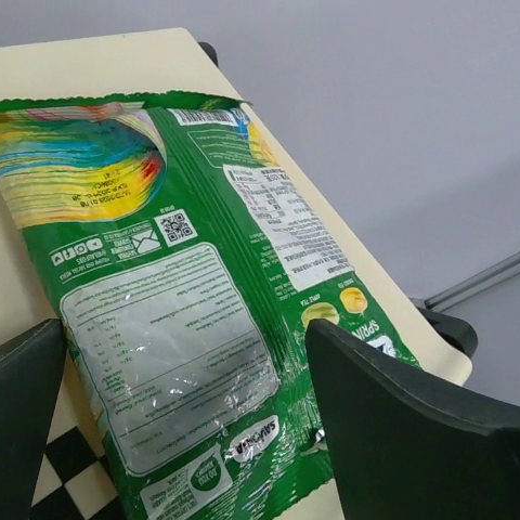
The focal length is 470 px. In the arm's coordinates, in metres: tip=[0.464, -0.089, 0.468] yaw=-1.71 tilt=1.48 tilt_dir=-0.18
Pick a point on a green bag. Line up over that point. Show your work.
Green bag: pixel (191, 262)
Spot straight below the gripper: (186, 325)
Offset right in the image ≈ 0.001 m
Offset up in the image ≈ 0.023 m
Image right, in the arm's axes = (cos(yaw), sin(yaw)) = (cos(-1.71), sin(-1.71)) = (-0.139, -0.990)
Image up, in the arm's axes = (-sin(yaw), cos(yaw)) = (0.990, -0.139)
Move = offset right × image right + offset up × image up = 0.001 × (-0.139, -0.990) + 0.023 × (0.990, -0.139) = (0.023, -0.004) m
Goal = tip + move = (0.464, -0.089) + (0.023, -0.004) = (0.487, -0.093) m
Distance to move = √(0.023² + (-0.004)²) = 0.023 m
Lined up to begin with (within 0.02 m)? 0.023 ≥ 0.02, so no
